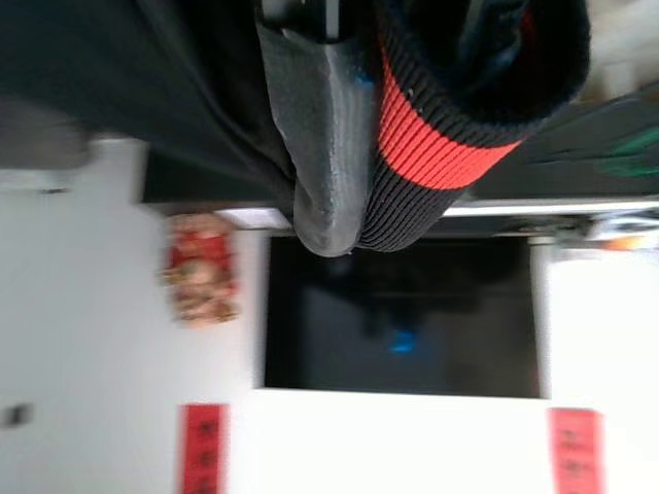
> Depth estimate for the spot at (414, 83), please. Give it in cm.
roughly 8.4 cm
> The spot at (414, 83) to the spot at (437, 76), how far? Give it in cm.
roughly 0.9 cm
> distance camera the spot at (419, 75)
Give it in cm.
roughly 8.0 cm
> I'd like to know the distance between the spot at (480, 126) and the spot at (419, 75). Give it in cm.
roughly 1.5 cm
